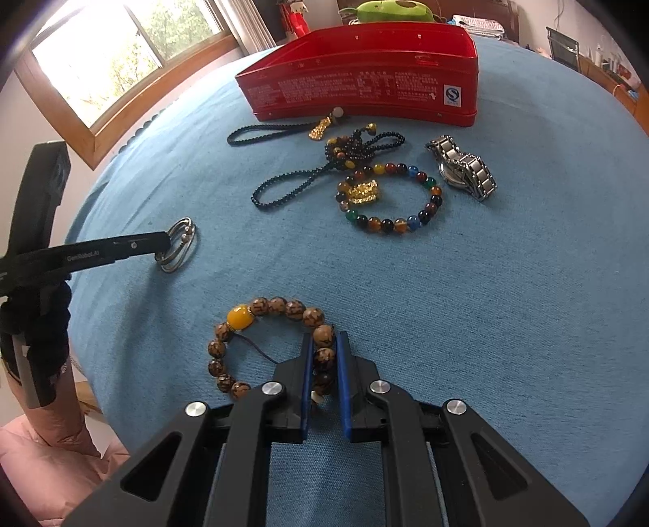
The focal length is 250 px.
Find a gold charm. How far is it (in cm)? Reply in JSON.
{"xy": [366, 193], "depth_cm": 15.3}
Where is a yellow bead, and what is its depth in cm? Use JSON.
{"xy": [239, 317], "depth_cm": 13.6}
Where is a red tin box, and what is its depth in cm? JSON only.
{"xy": [298, 84], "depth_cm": 19.0}
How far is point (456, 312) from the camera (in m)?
0.113
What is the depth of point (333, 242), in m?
0.150
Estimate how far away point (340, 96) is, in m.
0.190
